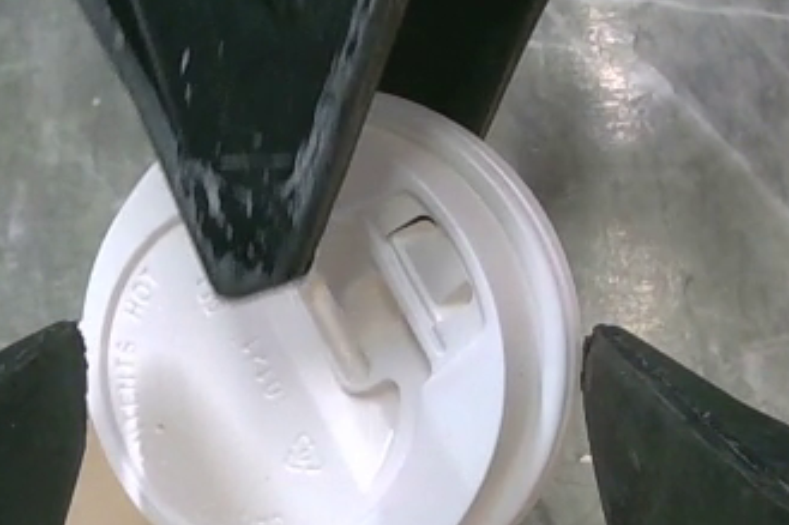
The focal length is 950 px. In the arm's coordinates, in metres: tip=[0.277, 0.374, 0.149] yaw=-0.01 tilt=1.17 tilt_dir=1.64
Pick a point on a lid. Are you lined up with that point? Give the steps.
Lid: pixel (298, 430)
Going straight down, the gripper lands at: (334, 349)
Error right in the picture ~ -0.007 m
Error up in the picture ~ -0.012 m
Picture right, in the arm's axes = (cos(yaw), sin(yaw)) = (cos(-0.01), sin(-0.01)) = (1.000, -0.010)
Picture up, in the arm's axes = (-sin(yaw), cos(yaw)) = (0.010, 1.000)
Move = error right * picture right + error up * picture up = -0.007 * (1.000, -0.010) + (-0.012) * (0.010, 1.000) = (-0.007, -0.012) m
New position = tip + move = (0.277, 0.374) + (-0.007, -0.012) = (0.270, 0.362) m
Length of the move = sqrt((-0.007)**2 + (-0.012)**2) = 0.014 m
Lined up (within 0.02 m)? 0.014 < 0.02, so yes
